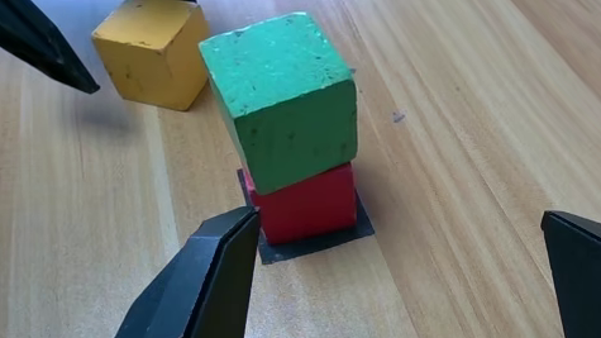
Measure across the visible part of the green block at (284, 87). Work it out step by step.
Real span ≈ 5.5 cm
Opposite edges: (260, 23), (317, 173)
Span in the image = sqrt((317 - 260)^2 + (173 - 23)^2) = 160 px
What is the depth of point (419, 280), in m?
0.20
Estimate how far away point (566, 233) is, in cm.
11.7
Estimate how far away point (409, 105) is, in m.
0.26
